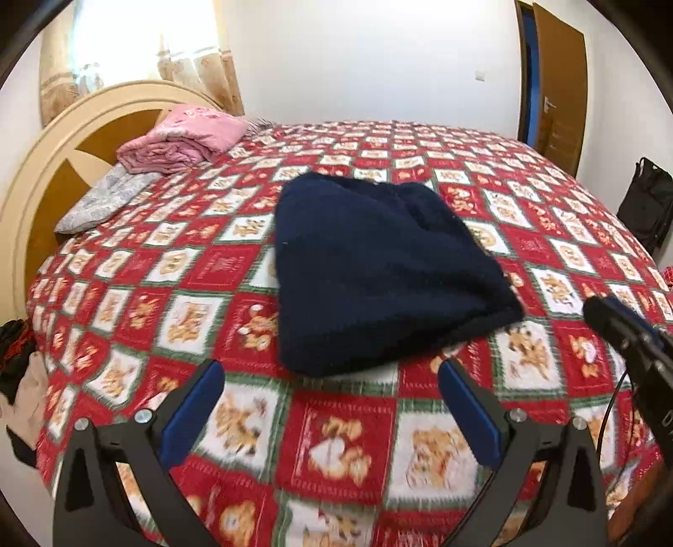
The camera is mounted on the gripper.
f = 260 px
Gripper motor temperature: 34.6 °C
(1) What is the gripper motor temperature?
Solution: 34.6 °C
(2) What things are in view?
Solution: Bed, bedding, dark folded cloth, pillow, curtains, door, black bag, gripper
(3) Checking: how far is the red patterned bedspread at column 337, row 442 from my camera right now? Give it in inches. Tell me briefly.
Solution: Depth: 6.9 inches.
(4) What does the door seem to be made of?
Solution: The door seems to be made of brown wood.
(5) The pink folded blanket at column 181, row 141 farther than point column 459, row 484 by? Give it in inches. Tell me briefly.
Solution: About 25.2 inches.
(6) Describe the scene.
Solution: A bedroom with white walls holds a large bed covered in a red and white checked spread with teddy bear pictures. A dark blue folded cloth lies on the bed, with pink bedding and a pillow near the curved headboard. A curtained window is on the left, and an open brown door is at the back right.
(7) Q: distance between the red patterned bedspread at column 337, row 442 and the pink folded blanket at column 181, row 141? Give it in inches. Tell me briefly.
Solution: approx 43.1 inches
